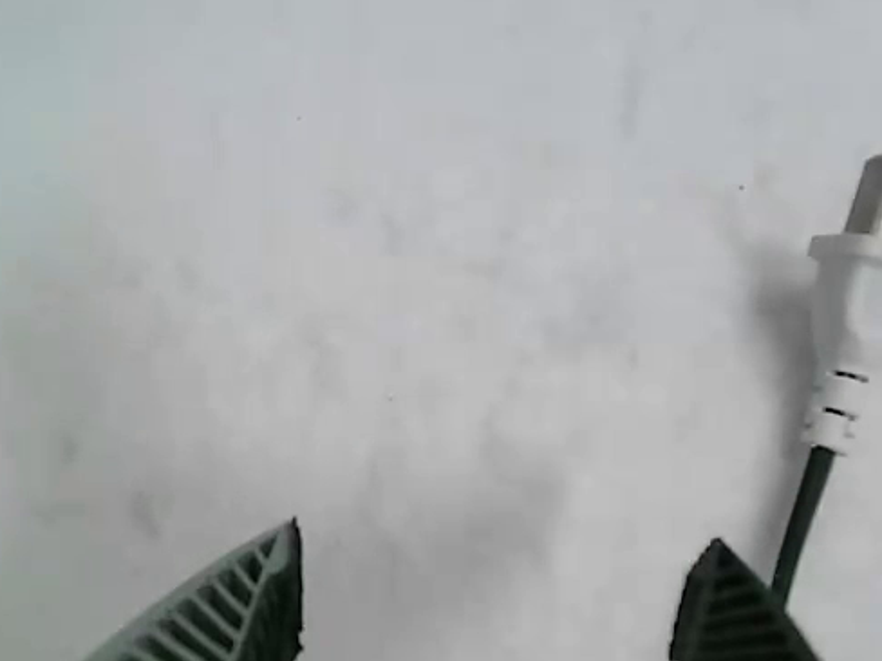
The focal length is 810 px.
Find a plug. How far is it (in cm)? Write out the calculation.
Location: (873, 279)
Edge pixels: (863, 409), (871, 158)
Span in pixels = sqrt((871 - 863)^2 + (409 - 158)^2) = 251 px
Real span ≈ 5.0 cm
Depth = focal length * real span / span in pixels = 810 * 5.0 / 251 = 16.1 cm
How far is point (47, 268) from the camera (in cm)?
20.6
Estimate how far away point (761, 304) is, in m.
0.16
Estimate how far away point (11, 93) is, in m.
0.22
